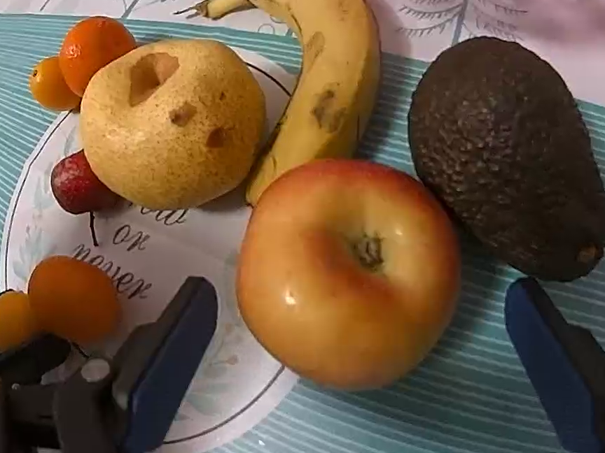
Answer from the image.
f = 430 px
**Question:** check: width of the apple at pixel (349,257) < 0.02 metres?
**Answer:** no

